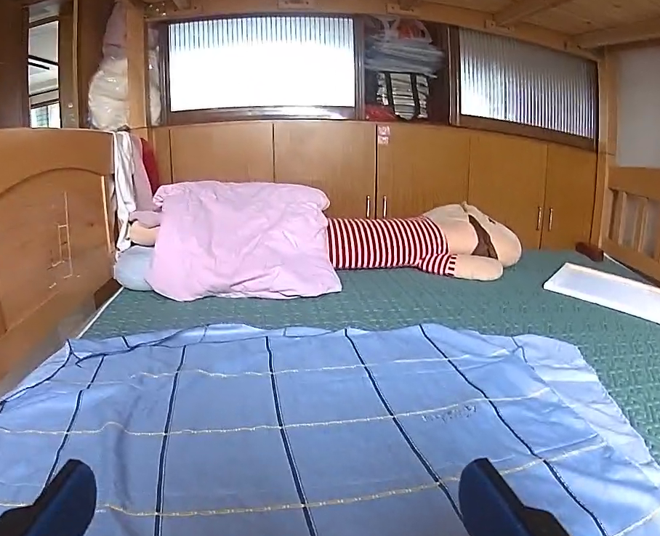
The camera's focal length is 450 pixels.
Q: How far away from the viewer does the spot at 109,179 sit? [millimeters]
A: Approximately 1199 millimeters
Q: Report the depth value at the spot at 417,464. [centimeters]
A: Approximately 52.4 centimeters
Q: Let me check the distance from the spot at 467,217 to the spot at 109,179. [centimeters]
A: Approximately 113.7 centimeters
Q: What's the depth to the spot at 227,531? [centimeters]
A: Approximately 40.2 centimeters
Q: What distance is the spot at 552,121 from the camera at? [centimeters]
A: Approximately 176.3 centimeters
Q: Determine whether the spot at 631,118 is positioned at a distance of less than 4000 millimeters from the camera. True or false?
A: True
